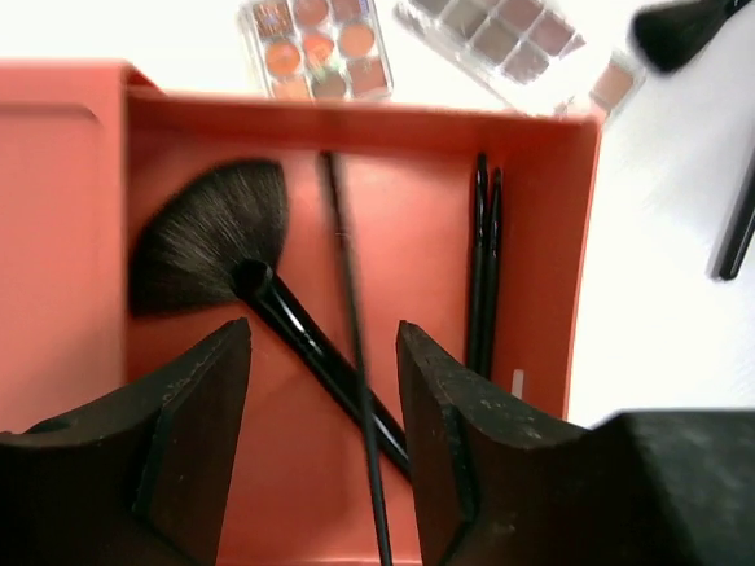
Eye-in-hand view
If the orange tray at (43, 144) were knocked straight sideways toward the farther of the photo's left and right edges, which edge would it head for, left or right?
right
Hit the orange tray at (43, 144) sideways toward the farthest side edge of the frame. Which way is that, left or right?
right
